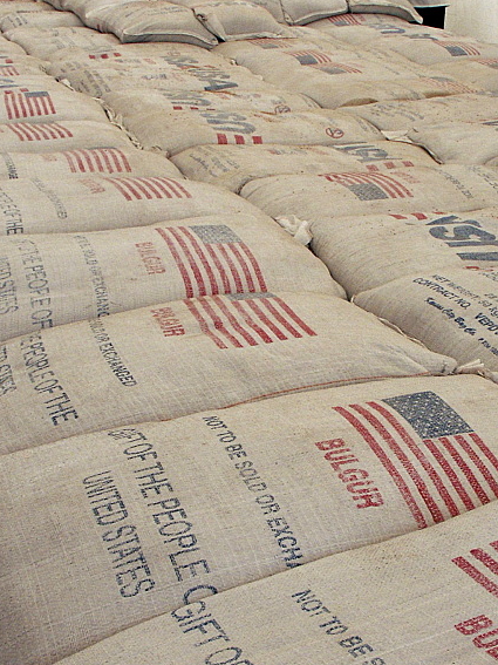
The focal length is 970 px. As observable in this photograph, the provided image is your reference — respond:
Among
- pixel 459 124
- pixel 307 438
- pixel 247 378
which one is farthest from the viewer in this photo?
pixel 459 124

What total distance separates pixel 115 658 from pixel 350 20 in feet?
14.6

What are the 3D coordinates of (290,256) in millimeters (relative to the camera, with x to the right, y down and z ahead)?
(74, -136, 1752)

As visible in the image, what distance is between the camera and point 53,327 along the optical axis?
1478 millimetres

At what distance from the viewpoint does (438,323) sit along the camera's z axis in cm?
151

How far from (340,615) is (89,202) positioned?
1292 millimetres

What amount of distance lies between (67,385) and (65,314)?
10.8 inches

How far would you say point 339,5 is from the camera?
4.93 metres

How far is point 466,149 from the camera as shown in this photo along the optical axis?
2.54 m

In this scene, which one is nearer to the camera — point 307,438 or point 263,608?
point 263,608

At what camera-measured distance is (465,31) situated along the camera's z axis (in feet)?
21.9

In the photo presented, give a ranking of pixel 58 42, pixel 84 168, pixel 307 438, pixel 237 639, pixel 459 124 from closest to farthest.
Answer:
pixel 237 639 → pixel 307 438 → pixel 84 168 → pixel 459 124 → pixel 58 42

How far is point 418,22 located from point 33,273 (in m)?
4.13

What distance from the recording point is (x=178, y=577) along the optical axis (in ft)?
3.04

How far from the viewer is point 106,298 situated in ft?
5.20

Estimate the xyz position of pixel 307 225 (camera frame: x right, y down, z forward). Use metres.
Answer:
(0.12, -0.21, 1.96)

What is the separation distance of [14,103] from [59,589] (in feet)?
7.02

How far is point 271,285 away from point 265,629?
908 mm

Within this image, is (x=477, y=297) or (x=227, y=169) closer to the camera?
(x=477, y=297)

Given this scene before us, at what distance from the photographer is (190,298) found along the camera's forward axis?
161 centimetres

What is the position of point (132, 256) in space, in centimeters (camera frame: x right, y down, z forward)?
(-20, -13, 168)

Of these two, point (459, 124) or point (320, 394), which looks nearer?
point (320, 394)

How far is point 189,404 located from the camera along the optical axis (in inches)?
50.1
